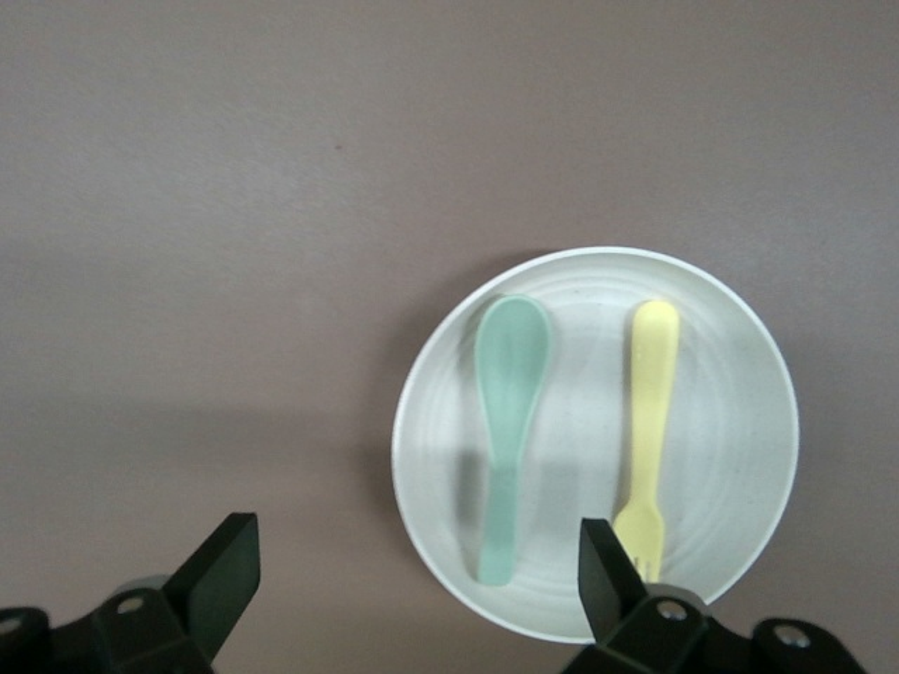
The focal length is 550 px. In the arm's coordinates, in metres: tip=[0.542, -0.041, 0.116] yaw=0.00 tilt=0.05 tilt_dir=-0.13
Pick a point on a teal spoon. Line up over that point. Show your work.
Teal spoon: at (513, 340)
Spot straight below the gripper: (423, 444)
Offset right in the picture ≈ 0.045 m
Offset up in the picture ≈ 0.053 m
Picture right, in the arm's axes = (cos(yaw), sin(yaw)) = (cos(0.00), sin(0.00)) = (1.000, 0.000)
Picture up, in the arm's axes = (-sin(yaw), cos(yaw)) = (0.000, 1.000)
Move = offset right × picture right + offset up × picture up = 0.045 × (1.000, 0.000) + 0.053 × (0.000, 1.000) = (0.045, 0.053) m
Goal = tip + move = (0.542, -0.041) + (0.045, 0.053) = (0.587, 0.012) m
Distance to move = √(0.045² + 0.053²) = 0.070 m
Lined up before the move (within 0.02 m)? 0.070 ≥ 0.02, so no
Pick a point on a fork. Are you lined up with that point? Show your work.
Fork: at (638, 525)
Spot straight below the gripper: (423, 444)
Offset right in the picture ≈ 0.113 m
Offset up in the picture ≈ -0.048 m
Picture right, in the arm's axes = (cos(yaw), sin(yaw)) = (cos(0.00), sin(0.00)) = (1.000, 0.000)
Picture up, in the arm's axes = (-sin(yaw), cos(yaw)) = (0.000, 1.000)
Move = offset right × picture right + offset up × picture up = 0.113 × (1.000, 0.000) + (-0.048) × (0.000, 1.000) = (0.113, -0.048) m
Goal = tip + move = (0.542, -0.041) + (0.113, -0.048) = (0.655, -0.089) m
Distance to move = √(0.113² + (-0.048)²) = 0.123 m
Lined up (within 0.02 m)? 0.123 ≥ 0.02, so no
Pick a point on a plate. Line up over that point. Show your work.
Plate: at (732, 441)
Spot straight below the gripper: (423, 444)
Offset right in the picture ≈ 0.164 m
Offset up in the picture ≈ -0.005 m
Picture right, in the arm's axes = (cos(yaw), sin(yaw)) = (cos(0.00), sin(0.00)) = (1.000, 0.000)
Picture up, in the arm's axes = (-sin(yaw), cos(yaw)) = (0.000, 1.000)
Move = offset right × picture right + offset up × picture up = 0.164 × (1.000, 0.000) + (-0.005) × (0.000, 1.000) = (0.164, -0.005) m
Goal = tip + move = (0.542, -0.041) + (0.164, -0.005) = (0.706, -0.046) m
Distance to move = √(0.164² + (-0.005)²) = 0.164 m
Lined up before the move (within 0.02 m)? 0.164 ≥ 0.02, so no
